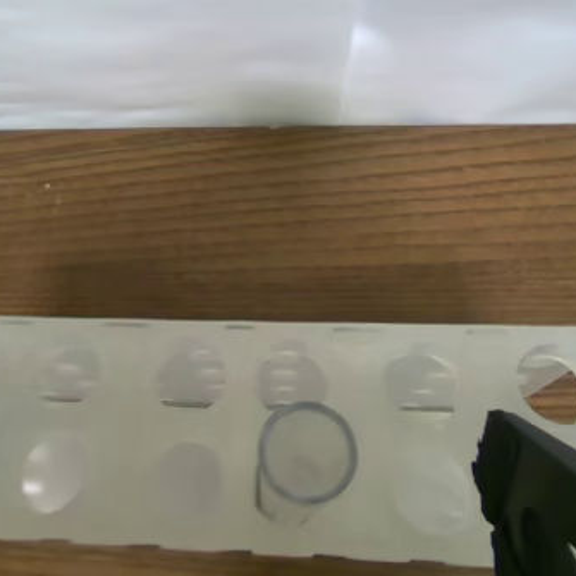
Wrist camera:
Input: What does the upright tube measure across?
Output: about 0.022 m
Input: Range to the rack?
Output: about 0.143 m
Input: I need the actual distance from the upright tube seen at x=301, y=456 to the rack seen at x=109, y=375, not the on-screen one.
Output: about 0.051 m
